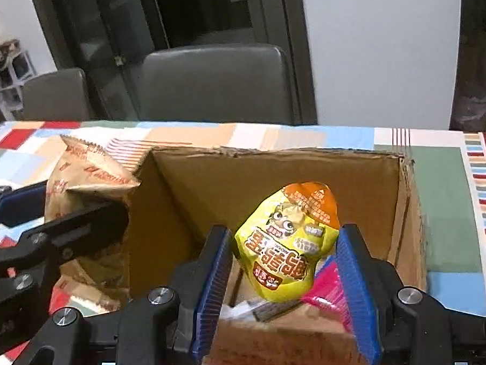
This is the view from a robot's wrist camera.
Would a 0.015 m slot accommodate the yellow snack pouch widthwise? Reply YES or NO.
Answer:
NO
How long would a straight line from the patchwork tablecloth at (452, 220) to the yellow snack pouch at (286, 239) be (m)? Number only.
Answer:
0.320
How much distance separates the camera from the patchwork tablecloth (m)? Number only.
Answer:
0.357
Pick the nearer of the yellow snack pouch and the gold biscuit packet.
Answer:
yellow snack pouch
